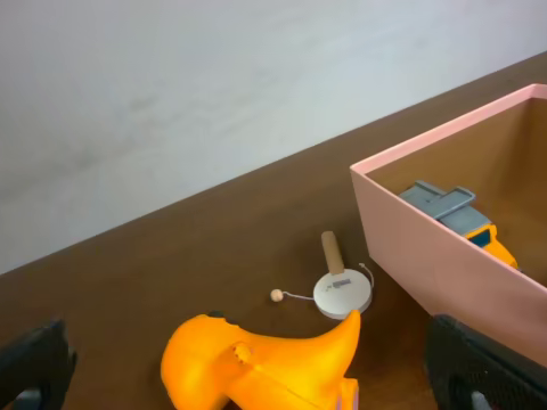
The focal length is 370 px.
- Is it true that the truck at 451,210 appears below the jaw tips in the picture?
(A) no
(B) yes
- A
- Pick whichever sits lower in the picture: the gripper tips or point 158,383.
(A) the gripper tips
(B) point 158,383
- B
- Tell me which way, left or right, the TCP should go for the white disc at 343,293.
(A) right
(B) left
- A
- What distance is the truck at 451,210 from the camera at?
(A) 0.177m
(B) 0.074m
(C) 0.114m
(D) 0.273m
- D
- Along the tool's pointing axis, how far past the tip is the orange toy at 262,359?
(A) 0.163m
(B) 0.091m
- B
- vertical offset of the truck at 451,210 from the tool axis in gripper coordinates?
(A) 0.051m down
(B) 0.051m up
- A
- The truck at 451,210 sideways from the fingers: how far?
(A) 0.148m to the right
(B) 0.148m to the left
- A
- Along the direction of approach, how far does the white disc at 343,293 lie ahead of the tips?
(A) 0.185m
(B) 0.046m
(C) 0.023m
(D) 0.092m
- A
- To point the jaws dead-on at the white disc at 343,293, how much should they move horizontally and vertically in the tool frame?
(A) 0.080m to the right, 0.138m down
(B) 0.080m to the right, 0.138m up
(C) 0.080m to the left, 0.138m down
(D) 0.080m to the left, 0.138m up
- A
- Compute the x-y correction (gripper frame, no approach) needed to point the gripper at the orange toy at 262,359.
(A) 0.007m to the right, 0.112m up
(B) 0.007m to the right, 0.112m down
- B
